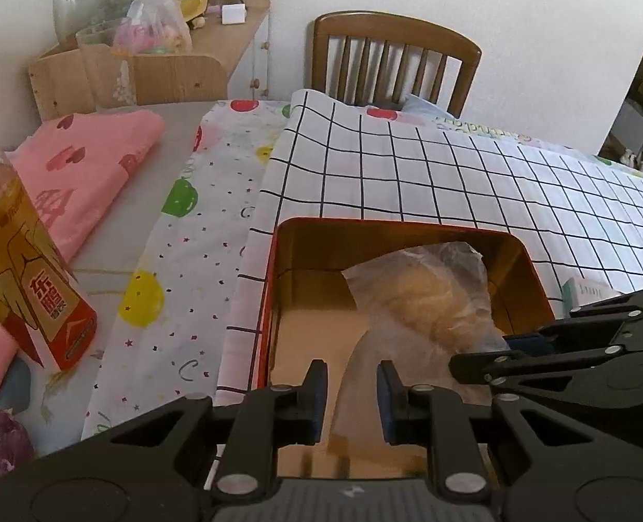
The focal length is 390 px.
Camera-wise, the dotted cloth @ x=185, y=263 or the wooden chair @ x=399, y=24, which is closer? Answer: The dotted cloth.
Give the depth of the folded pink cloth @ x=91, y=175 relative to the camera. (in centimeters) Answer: About 34.8 centimeters.
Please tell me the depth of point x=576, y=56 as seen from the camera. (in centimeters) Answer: About 94.8 centimeters.
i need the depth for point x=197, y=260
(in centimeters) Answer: About 31.2 centimeters.
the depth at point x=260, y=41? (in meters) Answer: About 0.800 meters.
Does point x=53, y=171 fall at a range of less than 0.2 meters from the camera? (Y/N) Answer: N.
